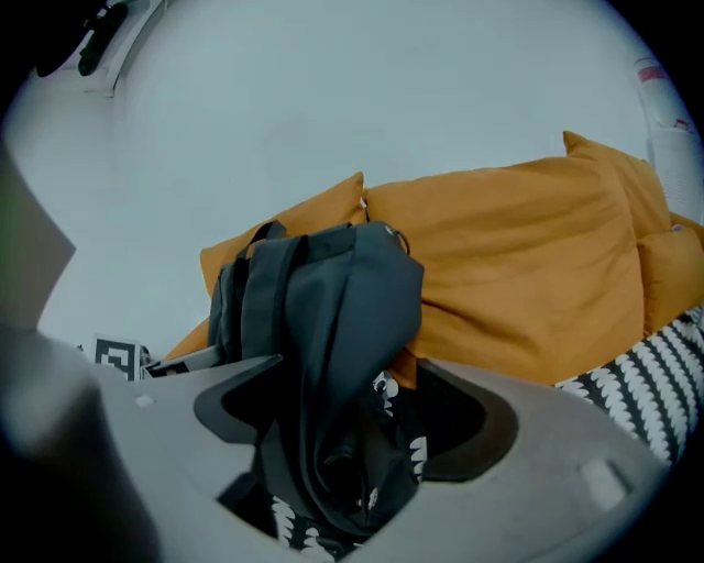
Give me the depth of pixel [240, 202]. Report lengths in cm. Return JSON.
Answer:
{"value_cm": 45.9}
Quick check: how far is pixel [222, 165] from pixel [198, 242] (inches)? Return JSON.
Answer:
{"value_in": 14.6}
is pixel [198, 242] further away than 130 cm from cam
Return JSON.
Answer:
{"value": false}
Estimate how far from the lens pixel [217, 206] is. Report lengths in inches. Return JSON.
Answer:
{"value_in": 18.8}
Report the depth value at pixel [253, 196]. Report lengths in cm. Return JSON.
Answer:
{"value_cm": 44.3}
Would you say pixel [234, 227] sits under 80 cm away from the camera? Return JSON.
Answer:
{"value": true}
